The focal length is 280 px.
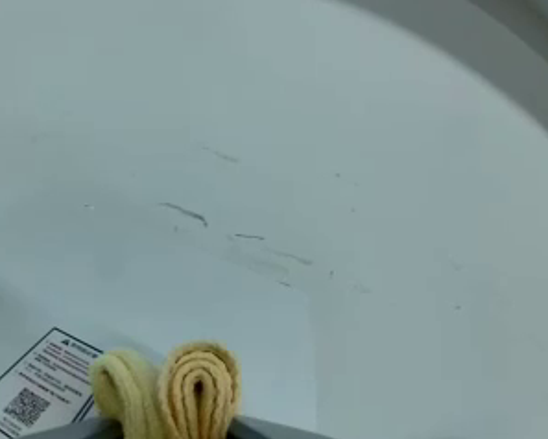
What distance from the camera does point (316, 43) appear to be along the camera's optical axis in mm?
361

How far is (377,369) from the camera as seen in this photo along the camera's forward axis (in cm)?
46.2

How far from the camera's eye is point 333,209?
1.334 feet

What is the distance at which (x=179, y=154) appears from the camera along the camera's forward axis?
1.288ft

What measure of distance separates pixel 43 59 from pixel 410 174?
0.598 meters

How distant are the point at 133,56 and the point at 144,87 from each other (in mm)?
53

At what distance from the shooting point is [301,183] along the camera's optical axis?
400 mm

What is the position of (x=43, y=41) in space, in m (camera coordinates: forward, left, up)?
(0.347, 0.356, 0.336)

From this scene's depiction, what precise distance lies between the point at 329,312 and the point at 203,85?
383mm

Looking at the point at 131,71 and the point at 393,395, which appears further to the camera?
the point at 393,395

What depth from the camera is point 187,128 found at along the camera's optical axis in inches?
15.17

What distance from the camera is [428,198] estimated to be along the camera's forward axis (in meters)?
0.400

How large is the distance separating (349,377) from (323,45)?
51.7 centimetres

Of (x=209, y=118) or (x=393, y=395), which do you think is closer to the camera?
(x=209, y=118)

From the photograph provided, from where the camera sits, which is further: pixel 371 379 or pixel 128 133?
pixel 371 379

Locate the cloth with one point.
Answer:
[200, 393]

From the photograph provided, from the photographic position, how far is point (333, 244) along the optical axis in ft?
1.368

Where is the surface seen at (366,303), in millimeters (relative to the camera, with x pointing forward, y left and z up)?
(435, -149, -125)
